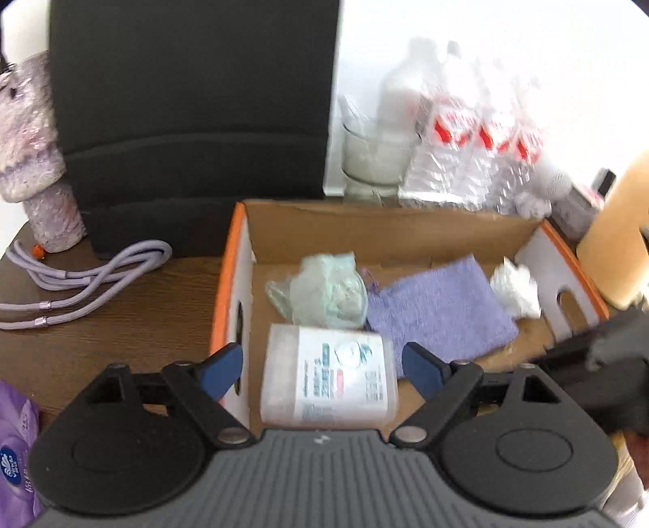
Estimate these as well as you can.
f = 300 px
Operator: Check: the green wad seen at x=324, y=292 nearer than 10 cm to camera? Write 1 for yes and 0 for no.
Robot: 0
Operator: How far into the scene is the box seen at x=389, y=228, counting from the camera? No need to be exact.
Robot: approximately 28 cm
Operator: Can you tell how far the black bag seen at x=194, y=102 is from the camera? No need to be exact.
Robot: approximately 19 cm
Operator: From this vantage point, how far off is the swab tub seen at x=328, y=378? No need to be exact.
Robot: approximately 18 cm
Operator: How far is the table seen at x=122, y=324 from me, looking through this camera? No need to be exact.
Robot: approximately 23 cm
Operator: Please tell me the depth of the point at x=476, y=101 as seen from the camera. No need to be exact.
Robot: approximately 27 cm
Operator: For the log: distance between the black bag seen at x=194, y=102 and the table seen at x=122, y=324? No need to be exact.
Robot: approximately 20 cm
